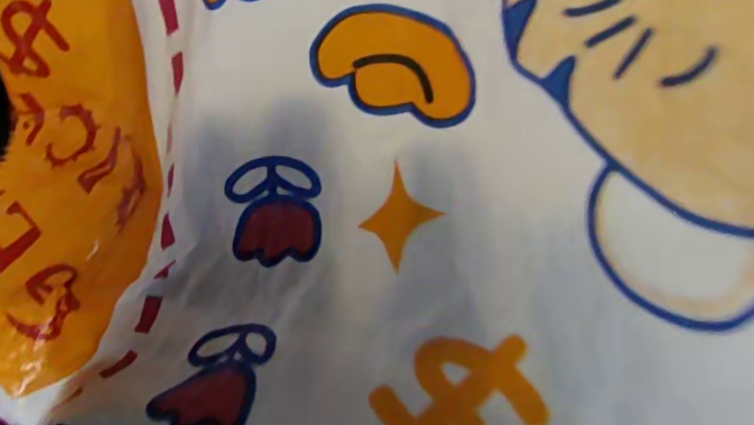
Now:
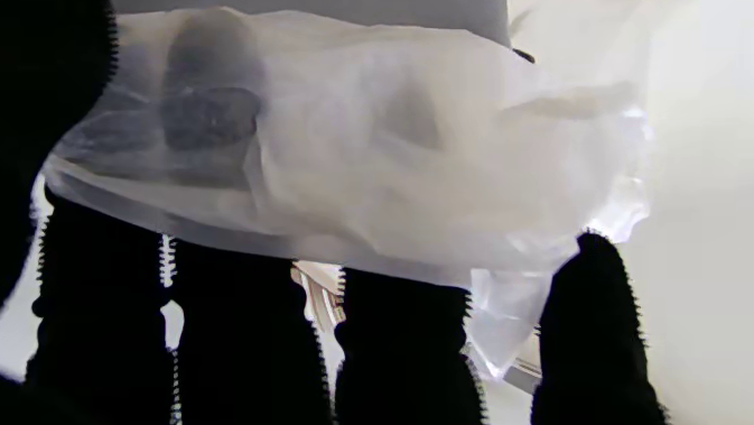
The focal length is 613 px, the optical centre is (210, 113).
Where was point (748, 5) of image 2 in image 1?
out of view
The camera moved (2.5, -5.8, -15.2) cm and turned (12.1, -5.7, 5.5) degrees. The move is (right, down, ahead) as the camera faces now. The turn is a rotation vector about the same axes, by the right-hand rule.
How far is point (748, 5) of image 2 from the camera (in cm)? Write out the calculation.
Match in image 1: out of view, so can't triangulate
Depth by eye ≈ 41.2 cm
